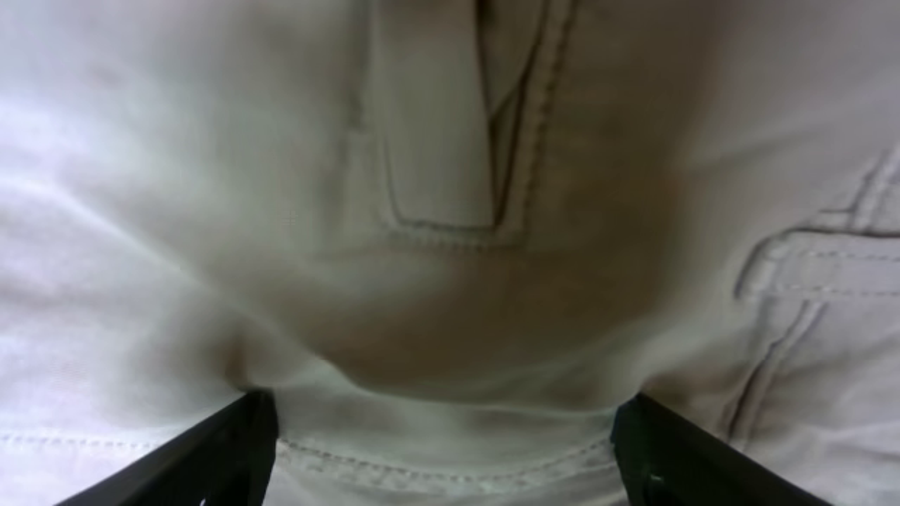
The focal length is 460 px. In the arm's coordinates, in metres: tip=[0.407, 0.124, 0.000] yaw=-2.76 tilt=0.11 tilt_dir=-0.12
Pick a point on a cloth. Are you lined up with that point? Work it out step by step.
Cloth: pixel (329, 255)
Spot straight below the gripper: (445, 416)
Error right in the picture: about -0.019 m
Error up in the picture: about 0.038 m
Picture right, in the arm's axes = (cos(yaw), sin(yaw)) = (cos(-2.76), sin(-2.76)) = (-0.928, -0.372)
Picture up, in the arm's axes = (-sin(yaw), cos(yaw)) = (0.372, -0.928)
Move = error right * picture right + error up * picture up = -0.019 * (-0.928, -0.372) + 0.038 * (0.372, -0.928) = (0.032, -0.028) m
Goal = tip + move = (0.407, 0.124) + (0.032, -0.028) = (0.439, 0.096) m
Length of the move = sqrt(0.032^2 + (-0.028)^2) = 0.043 m
Lined up (within 0.02 m)? 0.043 >= 0.02, so no
